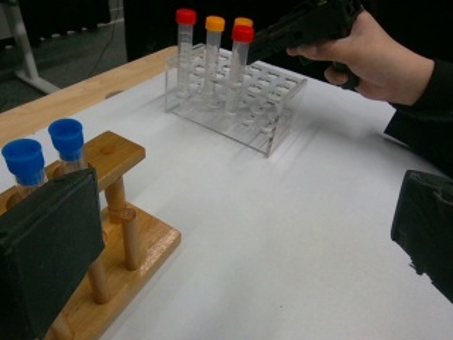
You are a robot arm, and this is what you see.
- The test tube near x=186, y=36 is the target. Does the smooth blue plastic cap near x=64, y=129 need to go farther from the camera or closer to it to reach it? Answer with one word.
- farther
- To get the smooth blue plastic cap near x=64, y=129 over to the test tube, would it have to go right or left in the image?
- right
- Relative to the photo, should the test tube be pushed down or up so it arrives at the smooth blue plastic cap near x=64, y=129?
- down
